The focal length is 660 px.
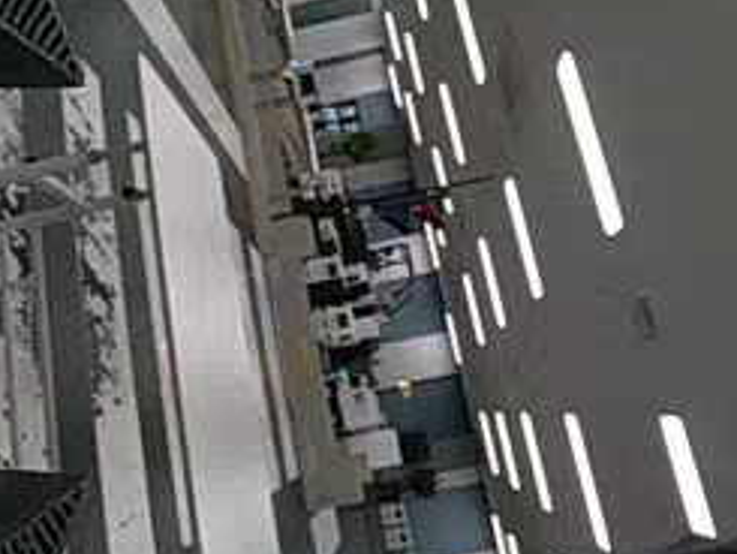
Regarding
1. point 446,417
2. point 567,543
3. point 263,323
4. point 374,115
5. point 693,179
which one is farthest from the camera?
point 446,417

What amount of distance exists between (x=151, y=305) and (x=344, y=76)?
888.6cm

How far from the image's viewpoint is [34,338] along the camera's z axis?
6.606ft

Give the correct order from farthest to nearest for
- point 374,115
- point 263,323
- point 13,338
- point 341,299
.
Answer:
point 374,115 > point 341,299 > point 263,323 > point 13,338

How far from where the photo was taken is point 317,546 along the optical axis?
6357 millimetres

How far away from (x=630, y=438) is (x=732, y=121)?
2704mm

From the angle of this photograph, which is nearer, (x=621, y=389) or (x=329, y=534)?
(x=621, y=389)

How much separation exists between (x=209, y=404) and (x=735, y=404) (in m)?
2.884

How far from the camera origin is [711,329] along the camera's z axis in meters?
3.357

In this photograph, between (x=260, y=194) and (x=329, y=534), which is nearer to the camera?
(x=260, y=194)

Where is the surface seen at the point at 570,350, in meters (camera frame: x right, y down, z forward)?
(1.780, 0.655, 5.938)

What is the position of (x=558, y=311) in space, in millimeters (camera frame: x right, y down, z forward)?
(1703, 311, 6041)

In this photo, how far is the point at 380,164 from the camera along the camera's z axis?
11.334m

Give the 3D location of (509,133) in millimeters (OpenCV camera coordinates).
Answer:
(1365, -1401, 6470)

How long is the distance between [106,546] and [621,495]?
4.273 meters

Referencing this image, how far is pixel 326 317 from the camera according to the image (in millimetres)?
9114

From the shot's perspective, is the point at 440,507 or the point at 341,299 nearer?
the point at 341,299

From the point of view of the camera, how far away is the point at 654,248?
3815mm

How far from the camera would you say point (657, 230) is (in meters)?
3.744

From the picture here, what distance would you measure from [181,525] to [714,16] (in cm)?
321.9

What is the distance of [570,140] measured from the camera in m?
4.876

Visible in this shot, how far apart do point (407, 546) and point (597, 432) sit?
7.977m

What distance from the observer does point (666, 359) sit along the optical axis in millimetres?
3964
